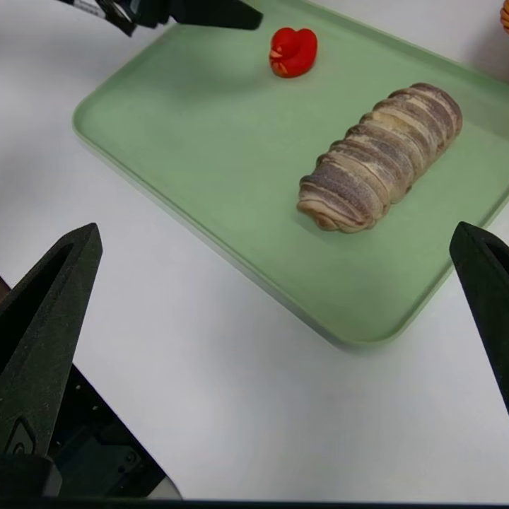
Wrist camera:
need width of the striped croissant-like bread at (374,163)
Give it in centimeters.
6.6 cm
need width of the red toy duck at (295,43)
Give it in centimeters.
4.5 cm
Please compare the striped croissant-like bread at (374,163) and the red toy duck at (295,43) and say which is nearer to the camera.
The striped croissant-like bread
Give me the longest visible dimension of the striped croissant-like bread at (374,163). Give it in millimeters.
147 mm
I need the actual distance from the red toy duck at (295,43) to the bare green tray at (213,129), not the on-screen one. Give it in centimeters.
11.0 cm
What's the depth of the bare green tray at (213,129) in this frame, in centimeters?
43.5 cm
